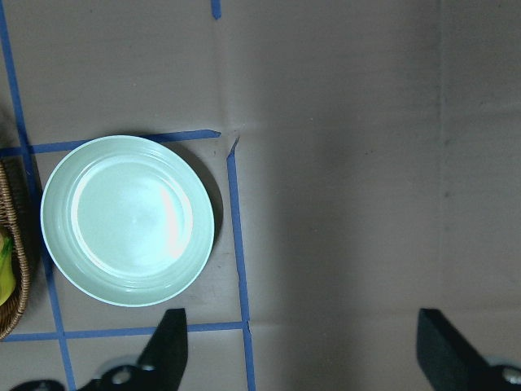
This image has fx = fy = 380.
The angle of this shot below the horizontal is 81°.
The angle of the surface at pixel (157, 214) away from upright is 90°.
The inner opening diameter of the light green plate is 187 mm.
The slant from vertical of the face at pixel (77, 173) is 57°.
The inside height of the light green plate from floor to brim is 19 mm.
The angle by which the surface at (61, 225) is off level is 36°.
